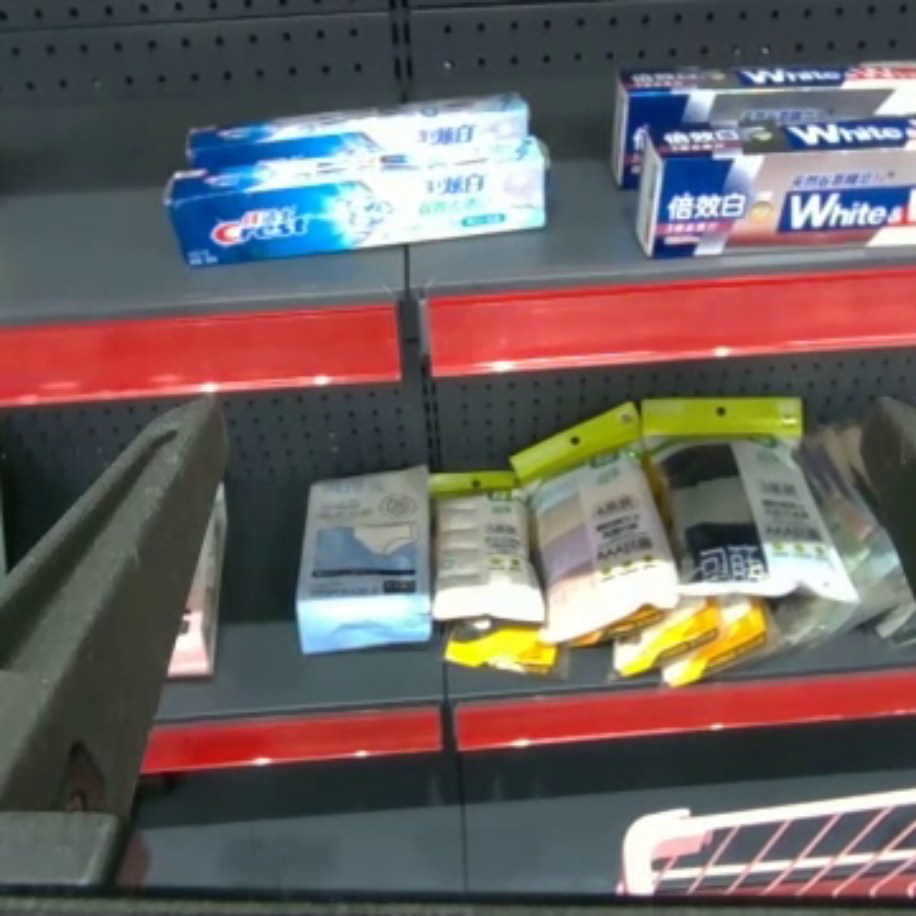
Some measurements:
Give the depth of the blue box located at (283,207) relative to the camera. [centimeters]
Looks like 43.7 cm.

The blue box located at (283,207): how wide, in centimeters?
It's about 4.4 cm across.

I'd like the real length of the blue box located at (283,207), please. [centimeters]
I'd put the blue box located at (283,207) at 19.3 cm.

